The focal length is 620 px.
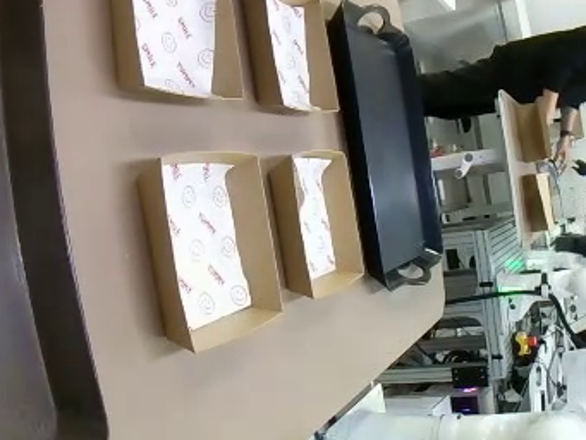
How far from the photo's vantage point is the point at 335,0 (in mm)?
860

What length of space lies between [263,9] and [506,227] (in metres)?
2.178

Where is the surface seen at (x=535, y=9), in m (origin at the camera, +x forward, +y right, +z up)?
(3.831, 1.587, 1.456)

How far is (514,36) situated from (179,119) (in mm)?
3755

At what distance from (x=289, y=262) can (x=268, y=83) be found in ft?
0.605

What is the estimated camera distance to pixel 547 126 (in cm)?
234.5

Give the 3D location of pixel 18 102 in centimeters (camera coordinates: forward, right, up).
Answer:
(35.1, -16.7, 7.4)

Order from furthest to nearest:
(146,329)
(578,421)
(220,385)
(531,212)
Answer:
(531,212) > (578,421) > (220,385) > (146,329)

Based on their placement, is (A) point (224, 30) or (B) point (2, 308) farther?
(A) point (224, 30)

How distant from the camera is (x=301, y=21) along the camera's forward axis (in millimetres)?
719

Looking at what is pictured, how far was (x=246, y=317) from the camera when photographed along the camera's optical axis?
0.537 metres

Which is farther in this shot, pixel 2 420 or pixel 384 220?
pixel 384 220

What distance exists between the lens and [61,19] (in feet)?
1.339

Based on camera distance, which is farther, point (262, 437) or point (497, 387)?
point (497, 387)

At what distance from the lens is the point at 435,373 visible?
2.548m

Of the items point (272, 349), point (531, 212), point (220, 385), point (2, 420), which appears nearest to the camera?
point (2, 420)

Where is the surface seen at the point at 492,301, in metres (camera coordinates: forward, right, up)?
(2.343, 0.780, -0.312)

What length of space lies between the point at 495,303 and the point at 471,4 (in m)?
2.404

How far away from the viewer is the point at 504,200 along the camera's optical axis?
264.7 cm

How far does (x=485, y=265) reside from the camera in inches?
95.01

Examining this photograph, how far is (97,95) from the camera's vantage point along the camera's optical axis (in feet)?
1.422

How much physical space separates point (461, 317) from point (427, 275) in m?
1.663

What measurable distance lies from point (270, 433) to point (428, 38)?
387.1 cm
